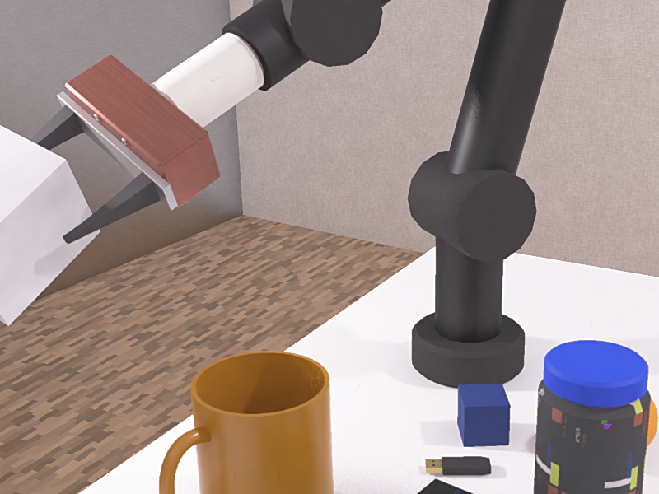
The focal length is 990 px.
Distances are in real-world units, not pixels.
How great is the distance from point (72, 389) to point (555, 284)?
1.940 metres

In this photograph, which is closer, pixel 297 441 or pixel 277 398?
pixel 297 441

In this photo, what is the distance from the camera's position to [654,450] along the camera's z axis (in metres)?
0.732

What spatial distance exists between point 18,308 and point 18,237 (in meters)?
0.056

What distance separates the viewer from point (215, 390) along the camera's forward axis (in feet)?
2.181

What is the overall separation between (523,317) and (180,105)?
431 millimetres

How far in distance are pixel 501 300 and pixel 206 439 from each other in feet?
1.069

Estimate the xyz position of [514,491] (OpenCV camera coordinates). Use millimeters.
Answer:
(129, 170, 688)

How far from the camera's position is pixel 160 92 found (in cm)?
69.5

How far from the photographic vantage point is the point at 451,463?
71.1 centimetres

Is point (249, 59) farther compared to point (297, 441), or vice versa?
point (249, 59)

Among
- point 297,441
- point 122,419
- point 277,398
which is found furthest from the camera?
point 122,419

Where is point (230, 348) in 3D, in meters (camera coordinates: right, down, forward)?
(-0.291, 0.299, 2.904)

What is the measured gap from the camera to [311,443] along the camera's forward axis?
61.5cm

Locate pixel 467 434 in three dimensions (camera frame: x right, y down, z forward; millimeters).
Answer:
(103, 140, 741)

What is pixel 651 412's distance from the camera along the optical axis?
0.702 meters

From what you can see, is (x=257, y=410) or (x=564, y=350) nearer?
(x=564, y=350)

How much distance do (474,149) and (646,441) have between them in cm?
30.5

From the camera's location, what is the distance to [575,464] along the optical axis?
54.2cm

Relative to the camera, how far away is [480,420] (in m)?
0.737

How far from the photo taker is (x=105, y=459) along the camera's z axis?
235.7 cm

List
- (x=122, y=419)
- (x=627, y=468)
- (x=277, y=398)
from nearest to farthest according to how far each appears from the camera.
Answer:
(x=627, y=468)
(x=277, y=398)
(x=122, y=419)

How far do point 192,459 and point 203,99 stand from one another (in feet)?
0.877
